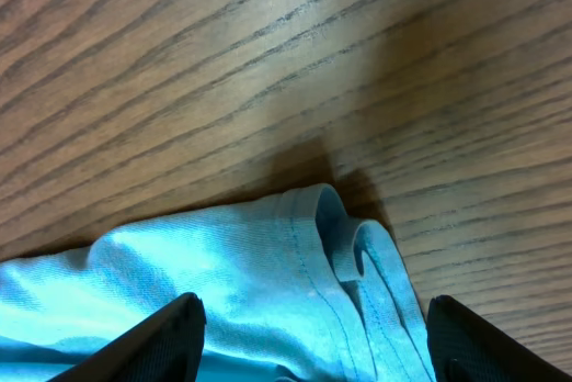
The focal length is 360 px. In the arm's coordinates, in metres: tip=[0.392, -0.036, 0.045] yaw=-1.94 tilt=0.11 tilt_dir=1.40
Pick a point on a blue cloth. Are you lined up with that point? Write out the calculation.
Blue cloth: at (292, 270)
Going straight down, the gripper lands at: (322, 254)
Offset right in the image ≈ -0.011 m
Offset up in the image ≈ -0.008 m
Image right, in the arm's axes = (cos(yaw), sin(yaw)) = (cos(-1.94), sin(-1.94)) = (-0.361, -0.933)
Image up, in the arm's axes = (-sin(yaw), cos(yaw)) = (0.933, -0.361)
Move = offset right * image right + offset up * image up = -0.011 * (-0.361, -0.933) + (-0.008) * (0.933, -0.361) = (-0.003, 0.013) m
Target = tip + move = (0.392, -0.036) + (-0.003, 0.013) = (0.389, -0.023) m
Distance to move = sqrt((-0.003)^2 + 0.013^2) = 0.013 m
Lined up (within 0.02 m)? 0.013 < 0.02, so yes
